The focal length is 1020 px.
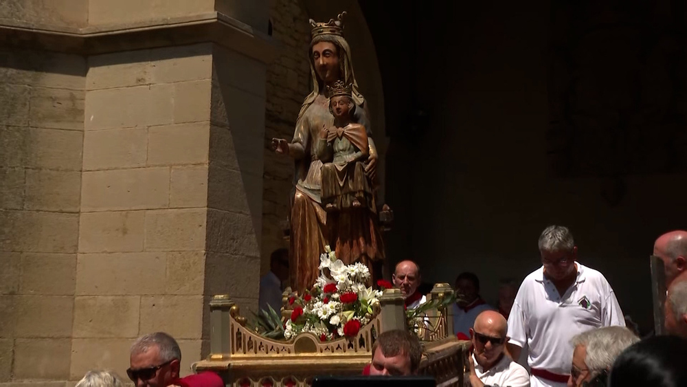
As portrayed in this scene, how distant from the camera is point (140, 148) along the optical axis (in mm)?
7430

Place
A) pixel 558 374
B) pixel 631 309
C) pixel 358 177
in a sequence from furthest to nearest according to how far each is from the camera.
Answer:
pixel 631 309 > pixel 358 177 > pixel 558 374

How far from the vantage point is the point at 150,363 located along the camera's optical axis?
4121 millimetres

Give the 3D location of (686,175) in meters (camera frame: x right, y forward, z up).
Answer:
(4.48, 13.38, 0.23)

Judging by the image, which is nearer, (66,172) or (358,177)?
(358,177)

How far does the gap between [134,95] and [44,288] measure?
60.9 inches

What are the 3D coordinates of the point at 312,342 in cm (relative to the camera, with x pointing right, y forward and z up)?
(-17, 555, -81)

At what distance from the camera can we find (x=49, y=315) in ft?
24.4

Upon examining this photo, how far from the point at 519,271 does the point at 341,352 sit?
28.7ft

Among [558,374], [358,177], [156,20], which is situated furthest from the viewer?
[156,20]

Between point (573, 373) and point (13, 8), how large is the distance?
545cm

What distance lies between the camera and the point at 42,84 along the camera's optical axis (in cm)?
760

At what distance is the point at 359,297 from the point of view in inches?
227

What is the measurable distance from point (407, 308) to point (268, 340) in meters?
1.12

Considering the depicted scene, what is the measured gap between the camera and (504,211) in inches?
559

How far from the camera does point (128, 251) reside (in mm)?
7359

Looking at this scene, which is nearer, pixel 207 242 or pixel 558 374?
pixel 558 374

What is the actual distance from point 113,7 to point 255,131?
1.41 m

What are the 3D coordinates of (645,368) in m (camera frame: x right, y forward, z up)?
(0.51, 1.75, -0.30)

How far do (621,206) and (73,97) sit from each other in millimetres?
8276

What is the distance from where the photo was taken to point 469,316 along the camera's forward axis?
8.29m

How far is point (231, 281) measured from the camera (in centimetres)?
730
